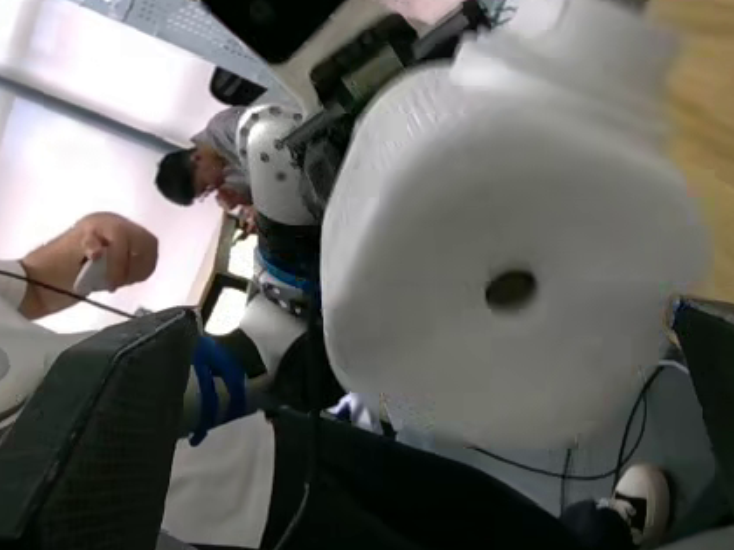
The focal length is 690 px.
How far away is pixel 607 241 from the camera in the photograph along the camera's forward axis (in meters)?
0.099

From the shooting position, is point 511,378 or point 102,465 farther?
point 511,378

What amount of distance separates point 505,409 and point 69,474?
0.072 m

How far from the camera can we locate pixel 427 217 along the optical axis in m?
0.094

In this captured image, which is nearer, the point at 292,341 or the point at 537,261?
the point at 537,261

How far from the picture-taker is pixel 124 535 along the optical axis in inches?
3.06

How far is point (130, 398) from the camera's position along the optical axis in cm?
8.0

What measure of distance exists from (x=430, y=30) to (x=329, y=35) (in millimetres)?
34

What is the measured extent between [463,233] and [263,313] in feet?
1.113

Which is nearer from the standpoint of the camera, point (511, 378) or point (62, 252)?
point (511, 378)

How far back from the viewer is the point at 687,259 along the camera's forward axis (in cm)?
10.0

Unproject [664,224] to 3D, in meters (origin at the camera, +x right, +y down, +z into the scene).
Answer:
(0.043, -0.007, 0.097)

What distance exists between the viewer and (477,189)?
9.1 centimetres

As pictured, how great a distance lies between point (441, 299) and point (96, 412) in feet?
0.169

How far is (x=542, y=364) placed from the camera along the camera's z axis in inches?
4.38

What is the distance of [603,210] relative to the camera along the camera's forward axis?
0.312 feet

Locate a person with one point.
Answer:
(196, 175)

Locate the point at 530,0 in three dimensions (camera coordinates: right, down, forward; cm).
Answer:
(2.8, -4.6, 11.3)
